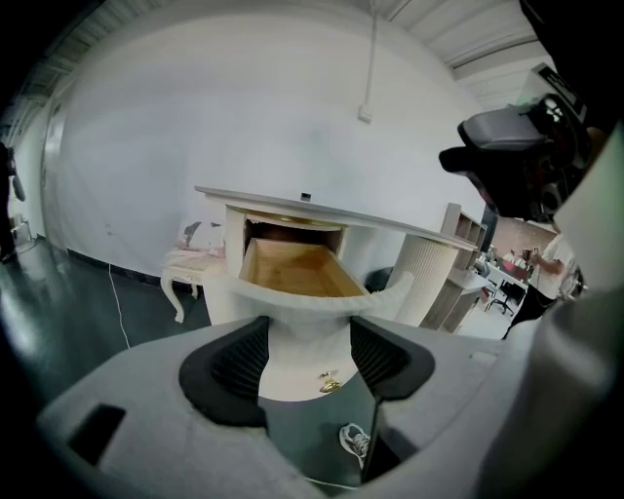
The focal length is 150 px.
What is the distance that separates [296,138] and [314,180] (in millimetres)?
244

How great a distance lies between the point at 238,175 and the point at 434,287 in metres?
1.14

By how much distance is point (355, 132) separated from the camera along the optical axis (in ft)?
2.29

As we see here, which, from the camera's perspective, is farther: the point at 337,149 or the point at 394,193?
the point at 394,193

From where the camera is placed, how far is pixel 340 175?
30.54 inches

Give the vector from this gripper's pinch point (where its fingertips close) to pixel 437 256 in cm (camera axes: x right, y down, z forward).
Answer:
(55.7, -1.0, 42.9)

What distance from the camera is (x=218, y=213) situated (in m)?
0.72

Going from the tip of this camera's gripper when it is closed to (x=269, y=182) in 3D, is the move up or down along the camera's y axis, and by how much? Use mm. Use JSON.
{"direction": "up", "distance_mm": 394}

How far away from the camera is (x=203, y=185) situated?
657mm

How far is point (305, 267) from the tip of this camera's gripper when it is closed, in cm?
27.5

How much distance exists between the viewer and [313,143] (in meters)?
0.69

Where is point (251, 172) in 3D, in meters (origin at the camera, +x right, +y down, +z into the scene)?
(-0.311, -0.392, 0.686)

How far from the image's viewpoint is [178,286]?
878 mm

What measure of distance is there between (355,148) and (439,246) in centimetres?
67.2

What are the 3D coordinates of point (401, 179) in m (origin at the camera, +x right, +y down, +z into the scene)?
(0.604, -0.453, 0.845)

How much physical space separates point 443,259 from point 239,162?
109.8cm

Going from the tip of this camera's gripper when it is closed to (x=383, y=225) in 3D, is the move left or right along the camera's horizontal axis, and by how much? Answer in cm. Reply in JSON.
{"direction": "right", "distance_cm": 16.5}

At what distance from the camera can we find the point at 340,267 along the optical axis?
273mm

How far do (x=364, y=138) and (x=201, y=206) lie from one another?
100.4cm

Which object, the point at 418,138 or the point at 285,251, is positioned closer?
the point at 285,251

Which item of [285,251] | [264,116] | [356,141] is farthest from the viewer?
[356,141]

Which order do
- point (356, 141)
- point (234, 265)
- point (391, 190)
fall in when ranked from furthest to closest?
1. point (391, 190)
2. point (356, 141)
3. point (234, 265)

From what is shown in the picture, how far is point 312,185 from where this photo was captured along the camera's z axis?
0.77 m

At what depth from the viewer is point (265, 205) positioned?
0.22m

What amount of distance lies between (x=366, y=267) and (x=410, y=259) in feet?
1.32

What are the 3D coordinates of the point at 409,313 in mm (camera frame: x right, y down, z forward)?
(522, 350, 652)

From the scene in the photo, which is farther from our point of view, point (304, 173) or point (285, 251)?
point (304, 173)
